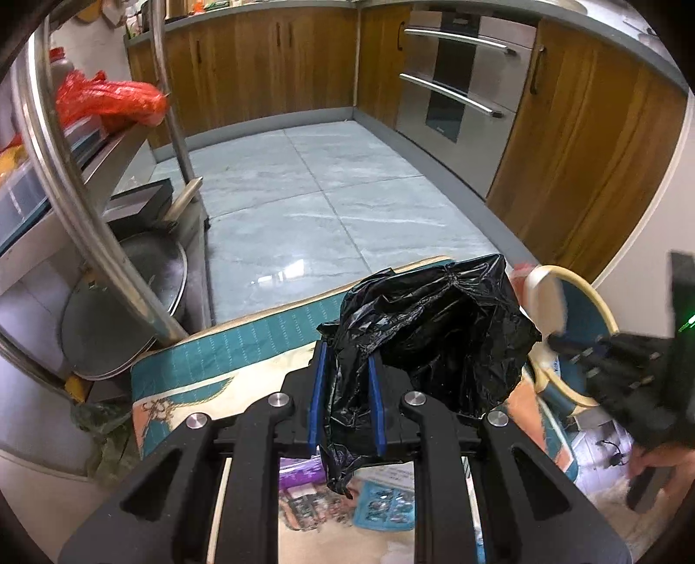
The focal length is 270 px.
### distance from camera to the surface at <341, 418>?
3.8 inches

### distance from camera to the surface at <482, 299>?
4.5 inches

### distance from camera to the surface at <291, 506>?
7.8 inches

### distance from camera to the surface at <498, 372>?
4.3 inches

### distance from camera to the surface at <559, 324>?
6.8 inches

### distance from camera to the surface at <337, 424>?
3.8 inches

